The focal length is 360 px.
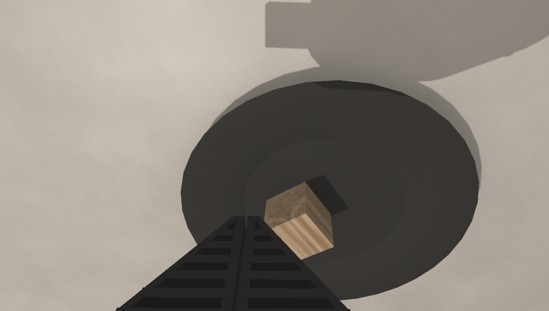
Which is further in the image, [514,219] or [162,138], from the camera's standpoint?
[514,219]

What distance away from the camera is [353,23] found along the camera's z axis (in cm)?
19.7

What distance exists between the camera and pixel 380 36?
7.88 inches

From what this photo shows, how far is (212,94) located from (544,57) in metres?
0.194

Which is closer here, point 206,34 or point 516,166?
point 206,34

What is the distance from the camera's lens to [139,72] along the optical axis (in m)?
0.221

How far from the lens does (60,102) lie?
236 millimetres

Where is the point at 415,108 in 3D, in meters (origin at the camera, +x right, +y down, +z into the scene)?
(0.082, -0.027, 0.209)

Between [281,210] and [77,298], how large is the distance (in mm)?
260

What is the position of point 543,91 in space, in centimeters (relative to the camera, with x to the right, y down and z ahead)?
(16.0, -3.8, 21.3)

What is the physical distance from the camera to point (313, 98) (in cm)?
21.0

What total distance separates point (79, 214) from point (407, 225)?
263 millimetres

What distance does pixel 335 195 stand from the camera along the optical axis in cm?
26.3

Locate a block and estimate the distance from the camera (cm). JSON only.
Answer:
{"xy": [300, 221], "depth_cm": 23.5}

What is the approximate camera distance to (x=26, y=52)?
217 mm

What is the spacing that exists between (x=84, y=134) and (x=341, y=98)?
177mm

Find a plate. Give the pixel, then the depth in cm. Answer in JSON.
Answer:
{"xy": [353, 166], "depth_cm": 24.7}

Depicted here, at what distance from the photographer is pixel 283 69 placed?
21.4cm

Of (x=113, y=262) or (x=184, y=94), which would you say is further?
(x=113, y=262)
